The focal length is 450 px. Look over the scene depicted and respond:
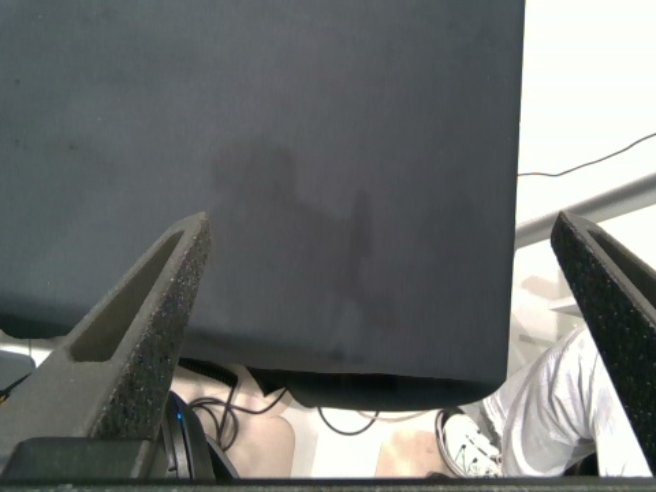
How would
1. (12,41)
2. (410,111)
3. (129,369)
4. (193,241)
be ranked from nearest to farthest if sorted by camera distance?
(129,369) → (193,241) → (12,41) → (410,111)

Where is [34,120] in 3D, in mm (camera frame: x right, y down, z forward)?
(-202, -86, 310)

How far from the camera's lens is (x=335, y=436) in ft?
3.32

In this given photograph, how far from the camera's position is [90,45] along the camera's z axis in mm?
332

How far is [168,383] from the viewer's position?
3.73 inches

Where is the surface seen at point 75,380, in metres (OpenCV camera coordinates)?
(-0.040, 0.022, 0.072)

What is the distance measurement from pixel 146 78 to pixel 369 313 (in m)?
0.25

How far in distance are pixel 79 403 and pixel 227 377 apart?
38.09 inches

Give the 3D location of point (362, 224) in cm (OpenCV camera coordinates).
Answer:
(2.8, -1.7, 36.0)

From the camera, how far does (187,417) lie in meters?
0.20

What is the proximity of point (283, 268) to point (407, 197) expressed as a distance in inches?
4.85

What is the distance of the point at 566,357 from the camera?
742mm

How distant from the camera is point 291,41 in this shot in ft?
1.24

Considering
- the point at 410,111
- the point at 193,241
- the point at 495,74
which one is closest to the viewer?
the point at 193,241

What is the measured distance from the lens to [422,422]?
1.06 meters

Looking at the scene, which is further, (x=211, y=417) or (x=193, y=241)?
(x=211, y=417)

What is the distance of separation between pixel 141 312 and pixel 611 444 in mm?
825

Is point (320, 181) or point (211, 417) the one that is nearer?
point (320, 181)

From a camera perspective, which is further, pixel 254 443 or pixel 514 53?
pixel 254 443

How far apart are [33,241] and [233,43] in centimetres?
21.1

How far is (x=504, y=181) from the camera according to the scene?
40.3cm

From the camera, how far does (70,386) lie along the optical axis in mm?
70

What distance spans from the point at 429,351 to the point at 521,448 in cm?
66.5
